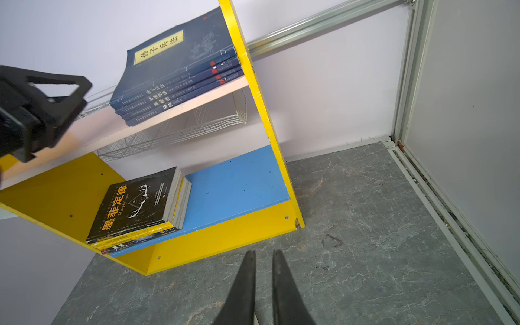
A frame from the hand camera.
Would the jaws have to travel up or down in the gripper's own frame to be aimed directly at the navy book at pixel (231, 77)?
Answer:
up
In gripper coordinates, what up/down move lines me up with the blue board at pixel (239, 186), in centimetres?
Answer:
down by 19.9 centimetres
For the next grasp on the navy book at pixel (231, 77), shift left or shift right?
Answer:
left
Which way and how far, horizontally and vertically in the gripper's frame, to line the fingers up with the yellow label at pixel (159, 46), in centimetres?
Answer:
left by 16.0 centimetres, up by 10.4 centimetres
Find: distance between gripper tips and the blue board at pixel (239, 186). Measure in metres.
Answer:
about 0.399 metres
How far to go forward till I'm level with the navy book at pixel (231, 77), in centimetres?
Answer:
about 20.8 centimetres
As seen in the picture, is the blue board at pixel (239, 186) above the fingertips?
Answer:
yes
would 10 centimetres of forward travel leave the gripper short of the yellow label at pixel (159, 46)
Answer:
yes
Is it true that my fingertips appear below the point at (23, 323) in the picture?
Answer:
no
